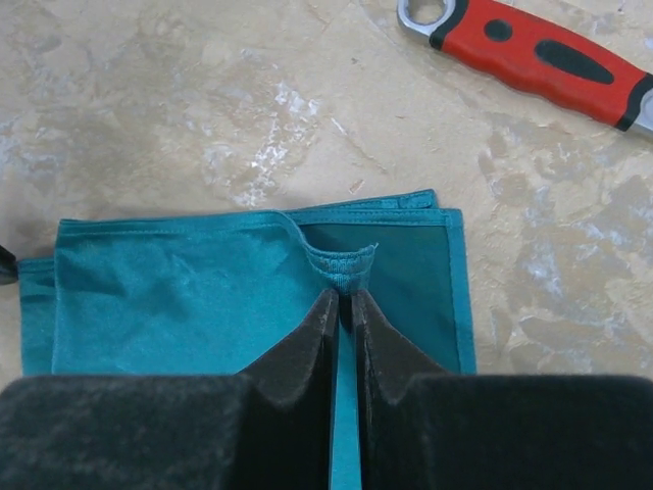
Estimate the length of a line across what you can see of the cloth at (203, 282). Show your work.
Real span ≈ 24.4 cm
Endpoints: (20, 284), (466, 281)
Span in the image = √((466 − 20)² + (284 − 281)²) = 446 px
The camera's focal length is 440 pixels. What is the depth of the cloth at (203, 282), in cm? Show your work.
Depth = focal length × real span ÷ span in the image = 440 × 24.4 ÷ 446 = 24.1 cm
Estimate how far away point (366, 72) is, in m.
0.246
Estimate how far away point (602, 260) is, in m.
0.216
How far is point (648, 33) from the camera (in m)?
0.227
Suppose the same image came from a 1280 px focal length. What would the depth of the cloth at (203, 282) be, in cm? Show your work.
Depth = focal length × real span ÷ span in the image = 1280 × 24.4 ÷ 446 = 70.0 cm
